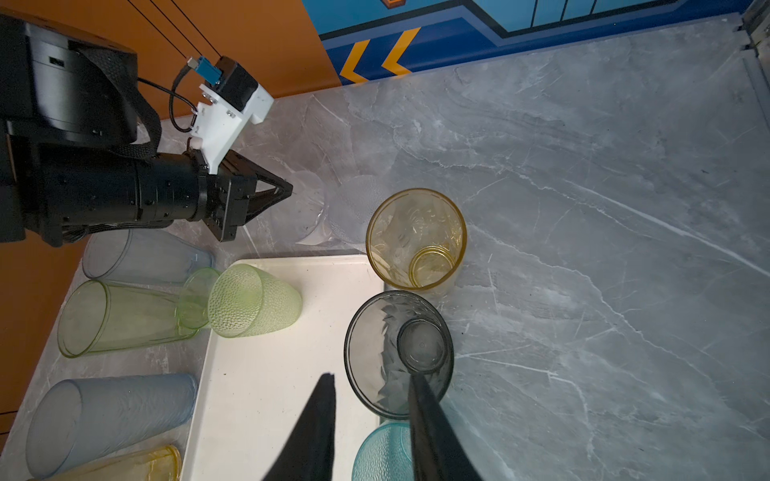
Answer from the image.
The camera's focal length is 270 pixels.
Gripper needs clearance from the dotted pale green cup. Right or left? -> right
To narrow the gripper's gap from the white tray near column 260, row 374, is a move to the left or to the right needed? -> left
